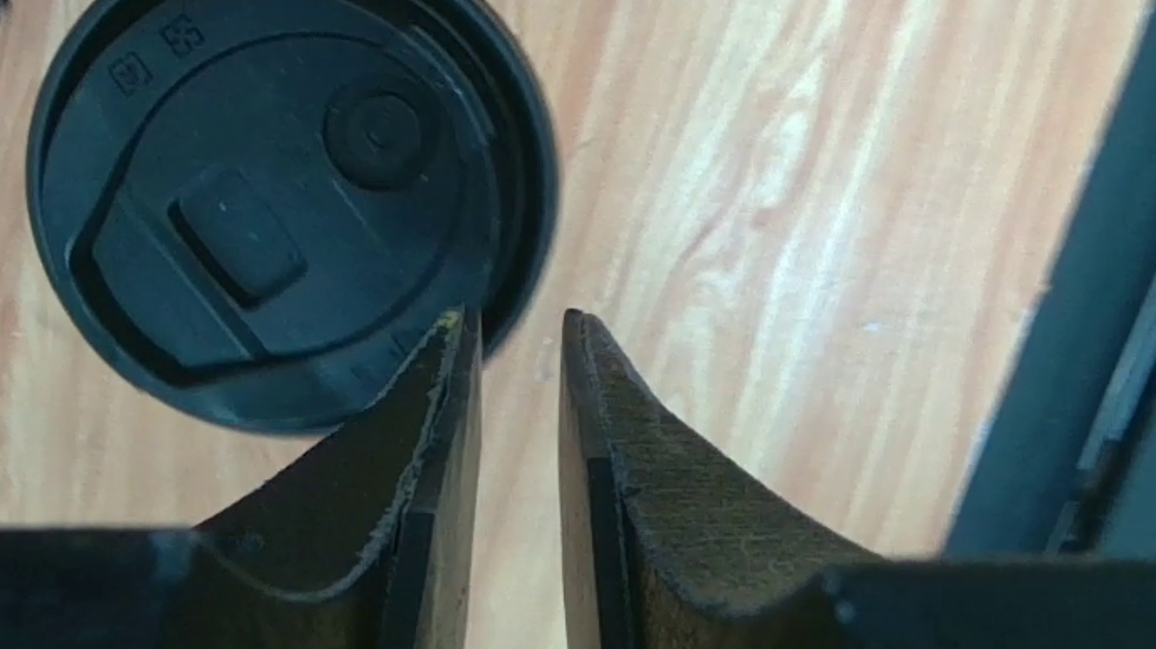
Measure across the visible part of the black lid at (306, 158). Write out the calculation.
Actual span ≈ 8.4 cm
Edges: (56, 286), (517, 51)
Span in pixels = √((517 - 56)² + (286 - 51)²) = 517 px
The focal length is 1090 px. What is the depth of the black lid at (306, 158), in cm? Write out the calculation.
Depth = focal length × actual span / span in pixels = 1090 × 8.4 / 517 = 17.7 cm
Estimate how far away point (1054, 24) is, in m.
0.26
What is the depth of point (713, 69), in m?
0.27
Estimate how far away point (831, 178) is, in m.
0.27
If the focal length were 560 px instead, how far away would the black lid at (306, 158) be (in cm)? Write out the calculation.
Depth = focal length × actual span / span in pixels = 560 × 8.4 / 517 = 9.1 cm
